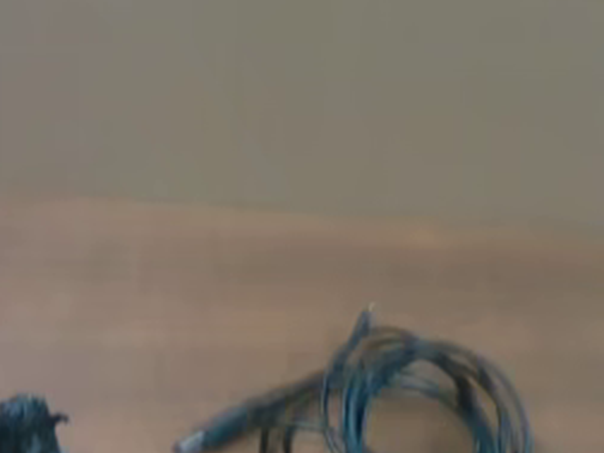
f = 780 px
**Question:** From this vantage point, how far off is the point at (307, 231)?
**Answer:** 62.0 cm

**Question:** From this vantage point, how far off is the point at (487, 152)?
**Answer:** 62.4 cm

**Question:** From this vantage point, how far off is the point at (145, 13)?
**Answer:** 58.7 cm

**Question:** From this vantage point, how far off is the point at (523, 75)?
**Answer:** 59.3 cm

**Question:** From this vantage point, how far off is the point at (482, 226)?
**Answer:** 64.7 cm

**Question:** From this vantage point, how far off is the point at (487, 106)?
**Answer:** 60.6 cm

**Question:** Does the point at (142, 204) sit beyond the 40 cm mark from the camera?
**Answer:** yes

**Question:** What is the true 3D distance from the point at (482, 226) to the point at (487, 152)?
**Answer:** 6.5 cm

